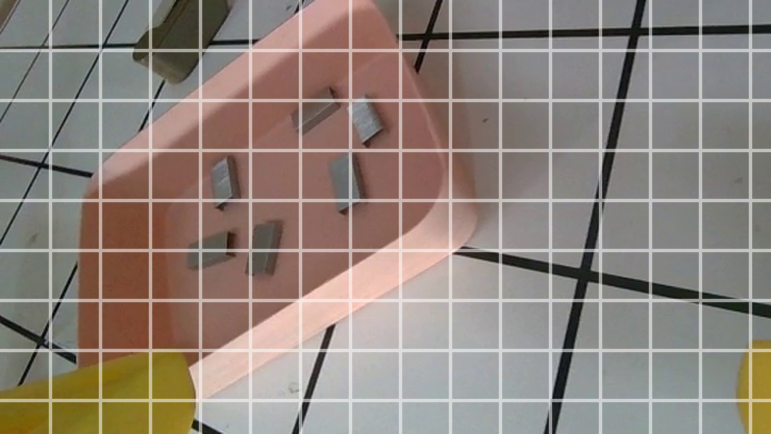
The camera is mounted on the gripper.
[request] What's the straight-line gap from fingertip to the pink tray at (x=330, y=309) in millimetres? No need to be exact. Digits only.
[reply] 130
